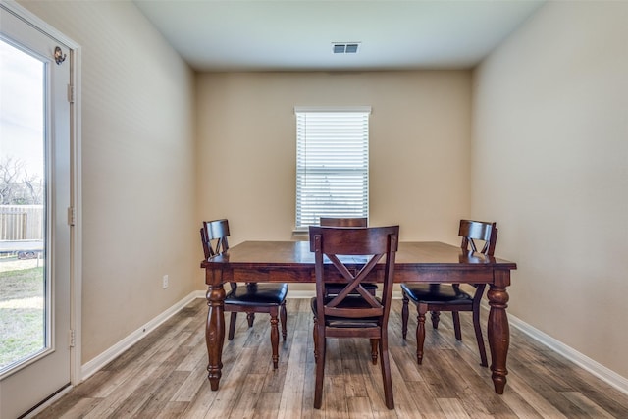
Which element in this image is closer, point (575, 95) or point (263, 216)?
point (575, 95)

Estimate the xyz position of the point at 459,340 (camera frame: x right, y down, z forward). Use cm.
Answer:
(115, 103, 229)

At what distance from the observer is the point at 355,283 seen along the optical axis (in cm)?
148

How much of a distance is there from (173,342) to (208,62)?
2.83m

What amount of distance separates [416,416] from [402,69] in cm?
331

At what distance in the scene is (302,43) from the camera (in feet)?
9.30

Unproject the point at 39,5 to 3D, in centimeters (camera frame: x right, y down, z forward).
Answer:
(-142, -106, 151)

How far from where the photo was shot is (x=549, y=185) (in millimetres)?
2240

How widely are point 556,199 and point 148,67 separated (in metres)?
3.45

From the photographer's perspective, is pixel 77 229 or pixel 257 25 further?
pixel 257 25

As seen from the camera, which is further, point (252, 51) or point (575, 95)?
point (252, 51)

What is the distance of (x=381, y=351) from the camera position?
154 cm

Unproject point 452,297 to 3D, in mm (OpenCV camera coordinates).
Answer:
(931, 592, 1949)

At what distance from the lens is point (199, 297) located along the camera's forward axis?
3.41m

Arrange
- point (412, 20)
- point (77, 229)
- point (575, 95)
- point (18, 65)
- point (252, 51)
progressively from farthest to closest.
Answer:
point (252, 51) → point (412, 20) → point (575, 95) → point (77, 229) → point (18, 65)

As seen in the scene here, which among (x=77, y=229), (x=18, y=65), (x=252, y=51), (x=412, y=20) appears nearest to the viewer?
(x=18, y=65)

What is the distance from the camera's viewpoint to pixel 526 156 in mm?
2512

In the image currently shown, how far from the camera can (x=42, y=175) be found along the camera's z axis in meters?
1.54

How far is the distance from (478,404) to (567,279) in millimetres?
1201

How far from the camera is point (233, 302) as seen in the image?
190 centimetres

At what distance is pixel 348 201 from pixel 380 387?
208cm

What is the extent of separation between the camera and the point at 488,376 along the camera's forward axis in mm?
1801

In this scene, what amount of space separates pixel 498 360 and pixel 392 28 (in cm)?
268
